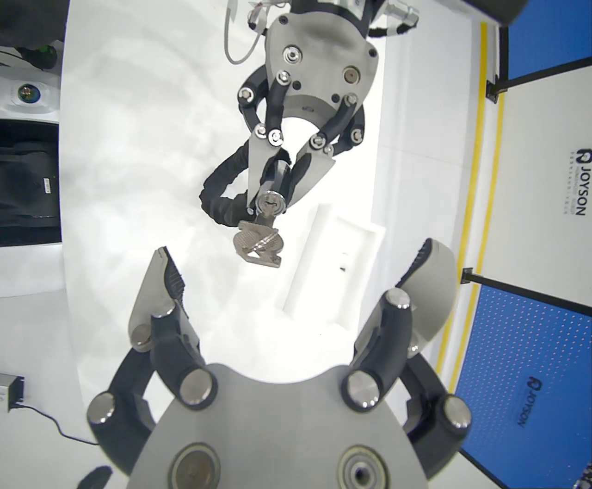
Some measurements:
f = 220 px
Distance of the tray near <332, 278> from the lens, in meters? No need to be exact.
0.50 meters
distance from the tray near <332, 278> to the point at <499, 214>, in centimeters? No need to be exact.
210 centimeters
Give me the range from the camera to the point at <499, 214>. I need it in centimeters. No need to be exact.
171 centimeters
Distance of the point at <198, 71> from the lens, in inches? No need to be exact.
14 inches
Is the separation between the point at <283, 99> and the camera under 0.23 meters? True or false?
True
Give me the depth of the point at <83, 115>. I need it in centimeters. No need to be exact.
31 centimeters
